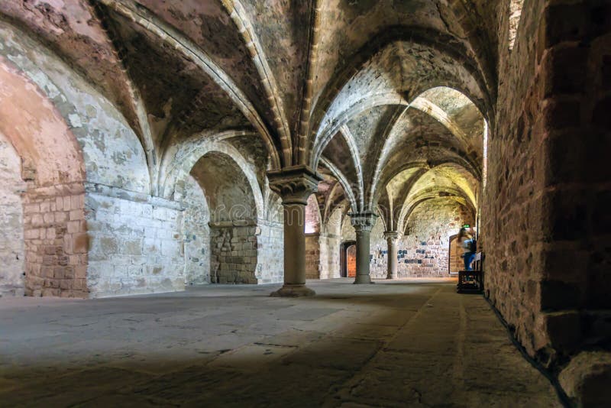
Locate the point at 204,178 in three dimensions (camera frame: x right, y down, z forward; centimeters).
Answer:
(-342, -87, 1177)

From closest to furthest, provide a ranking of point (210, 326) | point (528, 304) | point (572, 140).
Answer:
point (572, 140) → point (528, 304) → point (210, 326)

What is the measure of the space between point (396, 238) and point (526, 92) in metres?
15.4

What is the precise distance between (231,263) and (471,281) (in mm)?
7566

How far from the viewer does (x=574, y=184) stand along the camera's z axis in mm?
1612

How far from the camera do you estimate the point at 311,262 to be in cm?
1731

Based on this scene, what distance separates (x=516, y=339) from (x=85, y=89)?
25.6ft

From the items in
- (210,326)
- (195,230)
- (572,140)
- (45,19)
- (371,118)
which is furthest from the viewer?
(195,230)

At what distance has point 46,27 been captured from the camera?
5844mm

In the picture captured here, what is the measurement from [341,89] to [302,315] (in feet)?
14.8

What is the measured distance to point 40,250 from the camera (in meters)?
7.07

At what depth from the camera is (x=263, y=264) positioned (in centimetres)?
1203

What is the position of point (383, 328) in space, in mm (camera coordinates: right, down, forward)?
(695, 1119, 3119)

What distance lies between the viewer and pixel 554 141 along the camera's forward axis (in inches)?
64.7

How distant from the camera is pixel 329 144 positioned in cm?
1061

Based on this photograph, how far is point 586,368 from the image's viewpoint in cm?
139

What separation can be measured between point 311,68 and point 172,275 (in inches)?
227

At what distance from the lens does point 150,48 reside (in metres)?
6.38

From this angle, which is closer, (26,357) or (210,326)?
(26,357)

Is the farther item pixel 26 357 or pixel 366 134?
pixel 366 134

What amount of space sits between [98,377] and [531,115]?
9.21 feet

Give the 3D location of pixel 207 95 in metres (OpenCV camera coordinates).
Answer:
(-2.17, -2.41, 7.70)

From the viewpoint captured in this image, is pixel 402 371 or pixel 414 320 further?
pixel 414 320
